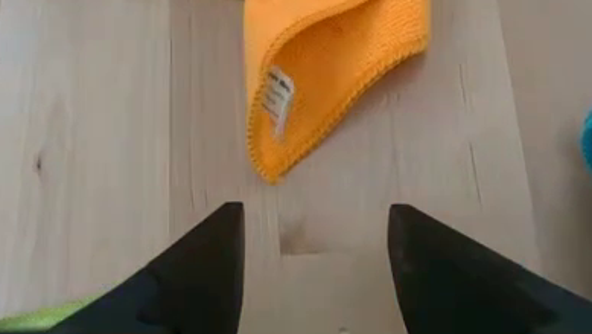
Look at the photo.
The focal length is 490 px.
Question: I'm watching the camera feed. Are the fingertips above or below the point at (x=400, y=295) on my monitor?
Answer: above

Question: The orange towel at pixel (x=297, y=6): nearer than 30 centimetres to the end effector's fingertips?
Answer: yes

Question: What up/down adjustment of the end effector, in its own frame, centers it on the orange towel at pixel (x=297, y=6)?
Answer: up: 3.8 centimetres

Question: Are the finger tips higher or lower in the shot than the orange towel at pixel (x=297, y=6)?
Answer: lower

